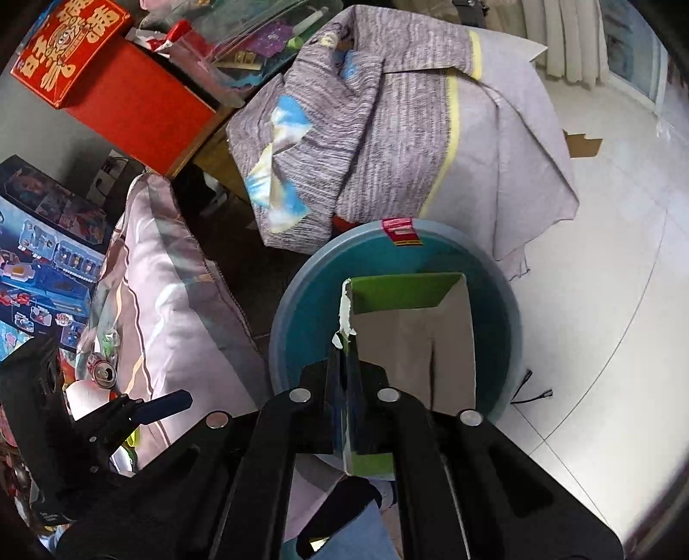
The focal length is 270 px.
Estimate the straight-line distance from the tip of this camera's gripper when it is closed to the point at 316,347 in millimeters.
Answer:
191

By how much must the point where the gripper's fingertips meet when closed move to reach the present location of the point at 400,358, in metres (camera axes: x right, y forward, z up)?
(0.040, 0.044, -0.019)

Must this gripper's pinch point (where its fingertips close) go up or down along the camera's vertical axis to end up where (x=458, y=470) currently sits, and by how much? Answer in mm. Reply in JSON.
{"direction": "down", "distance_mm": 19}

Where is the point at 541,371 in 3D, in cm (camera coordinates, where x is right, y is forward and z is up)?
(44.7, 43.5, -20.8)

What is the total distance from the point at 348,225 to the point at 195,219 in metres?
0.51

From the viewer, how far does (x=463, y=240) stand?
206 mm

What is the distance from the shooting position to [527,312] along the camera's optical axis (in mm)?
495

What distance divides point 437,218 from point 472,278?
10.7cm

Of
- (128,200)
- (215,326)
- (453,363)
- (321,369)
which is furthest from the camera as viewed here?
(128,200)

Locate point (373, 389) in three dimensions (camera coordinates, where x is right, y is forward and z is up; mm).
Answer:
(11, 84, -38)

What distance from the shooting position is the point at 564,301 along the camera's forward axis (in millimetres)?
453

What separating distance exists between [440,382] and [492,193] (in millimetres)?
267

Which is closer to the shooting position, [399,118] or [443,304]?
[443,304]

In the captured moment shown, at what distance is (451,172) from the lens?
0.821ft

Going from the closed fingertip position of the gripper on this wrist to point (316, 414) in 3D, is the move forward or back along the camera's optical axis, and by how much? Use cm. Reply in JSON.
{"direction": "back", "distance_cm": 5.4}

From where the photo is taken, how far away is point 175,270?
0.29 meters

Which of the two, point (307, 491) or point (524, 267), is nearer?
point (307, 491)

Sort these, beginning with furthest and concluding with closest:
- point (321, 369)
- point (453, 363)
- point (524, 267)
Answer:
point (524, 267) → point (453, 363) → point (321, 369)

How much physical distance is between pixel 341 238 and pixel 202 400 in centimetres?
20.7

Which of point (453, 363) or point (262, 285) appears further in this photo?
point (262, 285)

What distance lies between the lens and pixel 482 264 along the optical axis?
0.19 m

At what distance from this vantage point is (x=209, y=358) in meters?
0.23

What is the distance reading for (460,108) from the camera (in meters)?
0.22

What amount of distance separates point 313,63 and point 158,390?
41.0cm

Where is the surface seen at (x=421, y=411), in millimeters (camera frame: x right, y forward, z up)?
(24, 70, -41)

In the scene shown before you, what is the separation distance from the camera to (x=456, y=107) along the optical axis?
0.714 ft

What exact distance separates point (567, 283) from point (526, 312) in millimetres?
136
